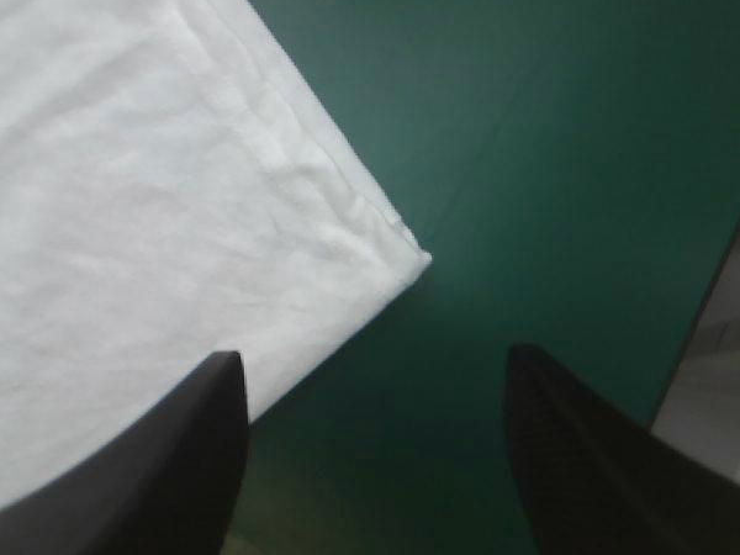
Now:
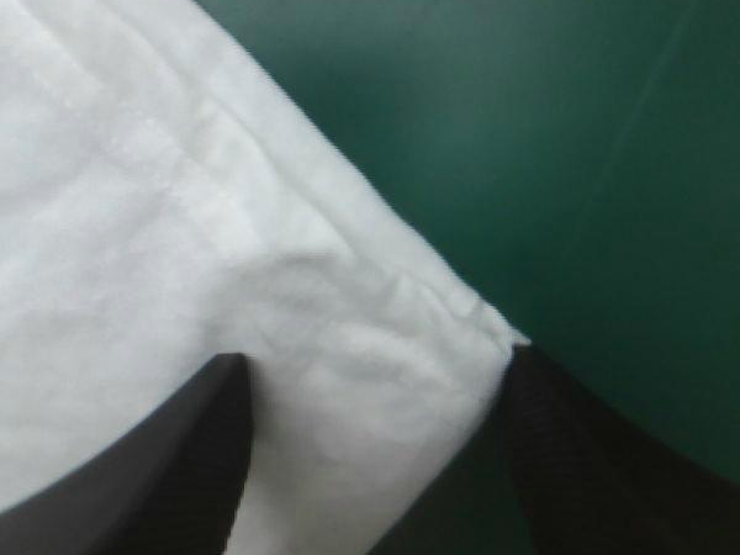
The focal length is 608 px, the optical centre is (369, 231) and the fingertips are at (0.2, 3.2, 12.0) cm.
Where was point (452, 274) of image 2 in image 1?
[386, 200]
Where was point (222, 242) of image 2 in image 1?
[263, 157]
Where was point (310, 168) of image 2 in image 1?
[317, 126]
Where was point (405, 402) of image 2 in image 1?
[350, 274]
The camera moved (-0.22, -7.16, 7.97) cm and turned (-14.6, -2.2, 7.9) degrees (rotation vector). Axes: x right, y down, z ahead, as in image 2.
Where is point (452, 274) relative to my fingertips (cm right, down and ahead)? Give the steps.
Match in image 1: (386, 200)
Lens distortion: small
With the camera's turn undone = (386, 200) rotated by (14.6, 2.2, -7.9) degrees = (395, 36)
Shift in y = 36 - 274 = -238 px
Pixels from centre = 36 - 231 = -195 px
Depth = (focal length * move down - pixels from centre * move ahead) / shift = (608 * (-7.16) - (-195) * 7.97) / (-238) = (-4353.28 - (-1554.15)) / (-238) = -2799.13 / (-238) = 11.8 cm
Right of the camera = (x - centre x) * depth / focal length = (452 - 369) * 11.8 / 608 = 1.6 cm
Down from the camera = (y - centre y) * depth / focal length = (274 - 231) * 11.8 / 608 = 0.8 cm
From the fingertips = (right, down, depth) - fingertips = (1.6, 0.8, 11.8) - (0.2, 3.2, 12.0) = (1.4, -2.4, -0.2) cm
Would closing now pinch that exact spot? no
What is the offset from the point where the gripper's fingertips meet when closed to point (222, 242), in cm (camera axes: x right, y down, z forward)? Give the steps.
Match in image 1: (263, 157)
Lens distortion: small
With the camera's turn undone = (263, 157) rotated by (14.6, 2.2, -7.9) degrees = (260, 8)
Shift in y = 8 - 242 = -234 px
Pixels from centre = 8 - 231 = -223 px
Depth = (focal length * move down - pixels from centre * move ahead) / shift = (608 * (-7.16) - (-223) * 7.97) / (-234) = (-4353.28 - (-1777.31)) / (-234) = -2575.97 / (-234) = 11.0 cm
Right of the camera = (x - centre x) * depth / focal length = (222 - 369) * 11.0 / 608 = -2.7 cm
Down from the camera = (y - centre y) * depth / focal length = (242 - 231) * 11.0 / 608 = 0.2 cm
From the fingertips = (right, down, depth) - fingertips = (-2.7, 0.2, 11.0) - (0.2, 3.2, 12.0) = (-2.9, -3.0, -1.0) cm
Would closing now pinch that exact spot? no
